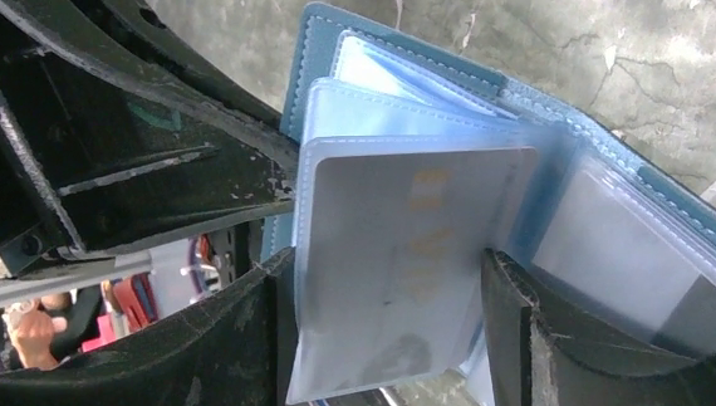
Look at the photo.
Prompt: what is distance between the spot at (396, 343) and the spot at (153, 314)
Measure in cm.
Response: Looks like 73.2 centimeters.

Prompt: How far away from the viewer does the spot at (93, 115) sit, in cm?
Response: Maybe 16.9 centimeters.

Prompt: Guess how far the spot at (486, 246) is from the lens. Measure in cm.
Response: The camera is 13.8 centimeters from the spot at (486, 246).

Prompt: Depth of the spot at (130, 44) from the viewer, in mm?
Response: 168 millimeters.

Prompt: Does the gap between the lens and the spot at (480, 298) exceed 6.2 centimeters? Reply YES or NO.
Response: YES

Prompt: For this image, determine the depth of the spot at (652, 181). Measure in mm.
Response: I'd say 110 millimeters.

